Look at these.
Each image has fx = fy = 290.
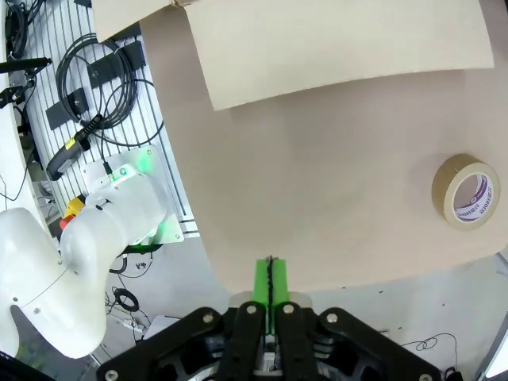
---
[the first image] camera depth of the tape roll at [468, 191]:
37.5 cm
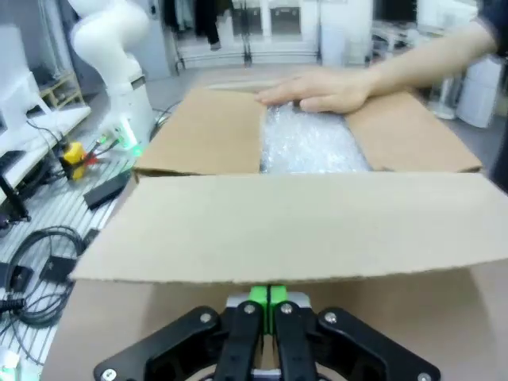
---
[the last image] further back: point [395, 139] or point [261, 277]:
Point [395, 139]
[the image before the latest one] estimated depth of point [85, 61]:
52.4 cm
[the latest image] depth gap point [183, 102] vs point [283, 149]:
8.0 cm
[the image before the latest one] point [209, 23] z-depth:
25.2 cm
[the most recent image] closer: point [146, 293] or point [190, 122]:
Point [146, 293]
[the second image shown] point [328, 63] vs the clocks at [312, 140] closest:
The clocks at [312, 140]
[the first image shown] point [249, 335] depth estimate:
9.3 cm
